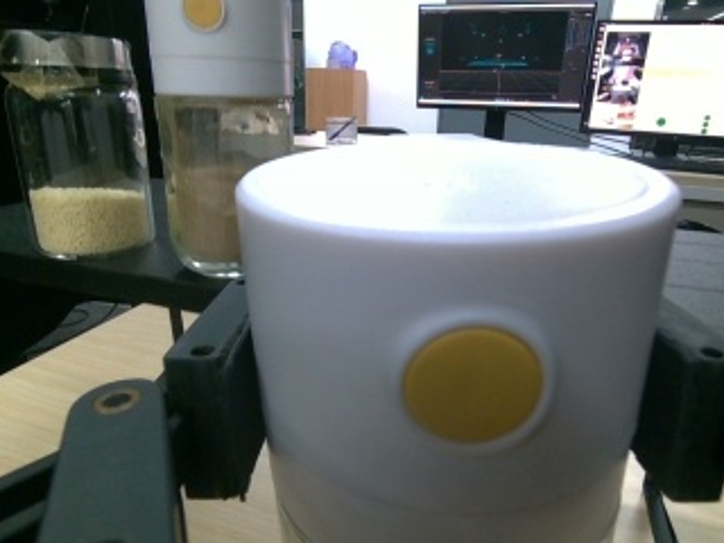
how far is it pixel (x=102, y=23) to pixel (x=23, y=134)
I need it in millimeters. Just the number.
1451
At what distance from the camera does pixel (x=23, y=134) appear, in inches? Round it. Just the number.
9
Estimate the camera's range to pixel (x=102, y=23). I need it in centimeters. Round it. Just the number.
141
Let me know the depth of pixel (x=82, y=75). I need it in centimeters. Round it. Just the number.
23
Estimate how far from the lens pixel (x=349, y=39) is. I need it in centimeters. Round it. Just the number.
457
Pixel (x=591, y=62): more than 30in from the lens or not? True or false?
True
